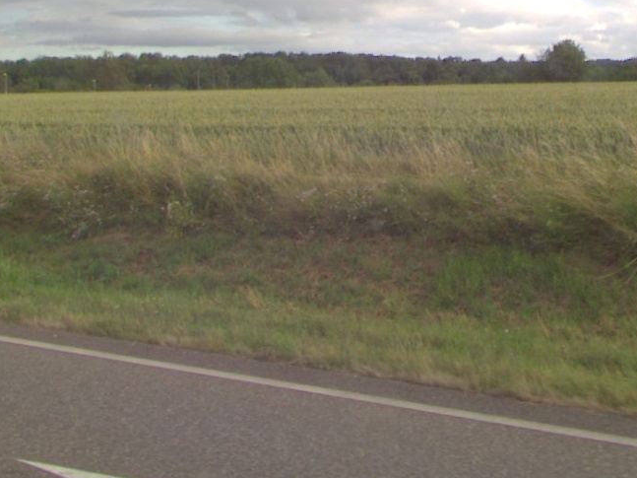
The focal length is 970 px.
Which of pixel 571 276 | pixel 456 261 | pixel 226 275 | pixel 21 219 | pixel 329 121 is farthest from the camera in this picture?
pixel 329 121

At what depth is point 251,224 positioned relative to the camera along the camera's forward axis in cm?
1206

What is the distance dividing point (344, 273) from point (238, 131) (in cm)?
1070

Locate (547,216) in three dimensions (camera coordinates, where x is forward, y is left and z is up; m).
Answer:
(10.02, -2.39, 0.23)

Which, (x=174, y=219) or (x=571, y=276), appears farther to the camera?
(x=174, y=219)

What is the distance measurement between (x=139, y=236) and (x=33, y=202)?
247 cm

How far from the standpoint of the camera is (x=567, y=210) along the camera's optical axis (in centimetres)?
1015

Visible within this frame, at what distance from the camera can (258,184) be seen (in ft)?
40.9

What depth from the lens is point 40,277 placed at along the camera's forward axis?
36.9 ft

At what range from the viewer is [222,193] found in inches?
495

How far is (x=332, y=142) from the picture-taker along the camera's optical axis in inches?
725

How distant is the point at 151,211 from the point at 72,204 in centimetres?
136

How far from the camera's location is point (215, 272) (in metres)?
11.5

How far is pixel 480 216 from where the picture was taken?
10.5 meters

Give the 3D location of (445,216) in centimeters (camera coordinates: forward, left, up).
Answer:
(1082, -142, 25)

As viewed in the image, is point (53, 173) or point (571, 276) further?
point (53, 173)

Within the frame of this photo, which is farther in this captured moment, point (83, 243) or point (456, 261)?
point (83, 243)

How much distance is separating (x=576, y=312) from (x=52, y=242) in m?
7.54

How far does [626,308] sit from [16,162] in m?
10.1

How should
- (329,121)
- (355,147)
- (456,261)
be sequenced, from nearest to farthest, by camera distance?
(456,261) < (355,147) < (329,121)

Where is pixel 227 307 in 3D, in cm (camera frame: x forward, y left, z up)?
(980, 90, -65)

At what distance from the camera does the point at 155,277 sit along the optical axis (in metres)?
11.8

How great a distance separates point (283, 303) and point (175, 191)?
329 cm
